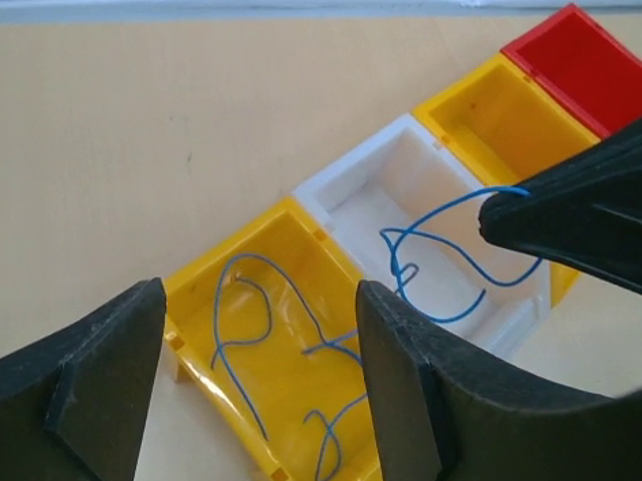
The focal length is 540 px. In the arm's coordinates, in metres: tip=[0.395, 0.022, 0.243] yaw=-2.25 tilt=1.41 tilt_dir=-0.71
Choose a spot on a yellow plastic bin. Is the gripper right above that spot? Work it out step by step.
Yellow plastic bin: pixel (496, 120)
Where the gripper would land: (223, 404)
Offset right in the picture ≈ 0.234 m
Offset up in the picture ≈ 0.258 m
Picture right, in the arm's axes = (cos(yaw), sin(yaw)) = (cos(-2.25), sin(-2.25)) = (-0.628, -0.778)
Picture up, in the arm's axes = (-sin(yaw), cos(yaw)) = (0.778, -0.628)
Move = offset right × picture right + offset up × picture up = 0.234 × (-0.628, -0.778) + 0.258 × (0.778, -0.628) = (0.054, -0.344) m
Goal = tip + move = (0.395, 0.022) + (0.054, -0.344) = (0.449, -0.322) m
Distance to move = √(0.054² + (-0.344)²) = 0.348 m
Lined up (within 0.02 m)? 0.348 ≥ 0.02, so no
